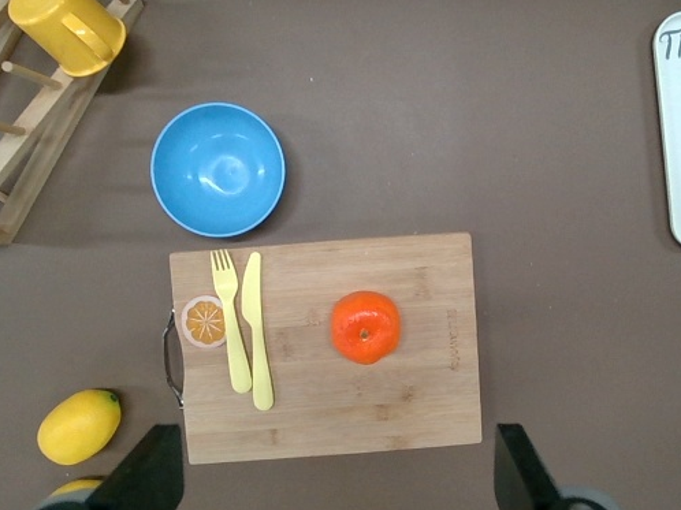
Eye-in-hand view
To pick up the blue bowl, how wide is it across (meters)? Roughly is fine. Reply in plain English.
I'd say 0.13 m.
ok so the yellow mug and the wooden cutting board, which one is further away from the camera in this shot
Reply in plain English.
That would be the wooden cutting board.
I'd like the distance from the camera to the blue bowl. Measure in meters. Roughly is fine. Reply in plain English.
Somewhere near 0.57 m.
